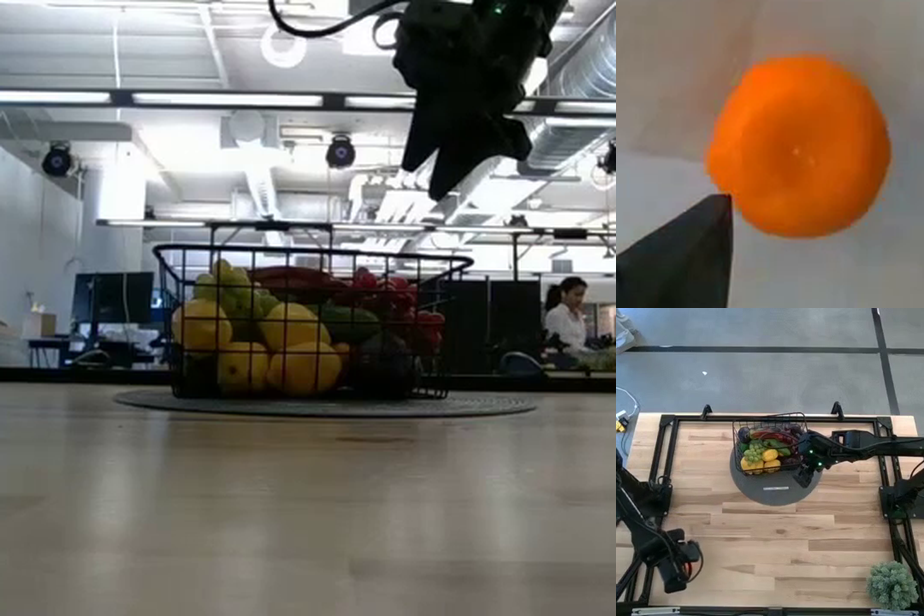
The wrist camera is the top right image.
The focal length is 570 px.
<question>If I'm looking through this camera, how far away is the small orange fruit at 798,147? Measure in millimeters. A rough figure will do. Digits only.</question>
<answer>133</answer>
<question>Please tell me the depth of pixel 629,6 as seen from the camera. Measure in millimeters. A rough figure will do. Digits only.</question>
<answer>144</answer>
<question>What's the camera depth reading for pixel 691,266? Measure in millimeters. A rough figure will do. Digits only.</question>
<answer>79</answer>
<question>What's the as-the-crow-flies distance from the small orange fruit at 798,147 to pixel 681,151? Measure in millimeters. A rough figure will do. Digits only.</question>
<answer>41</answer>
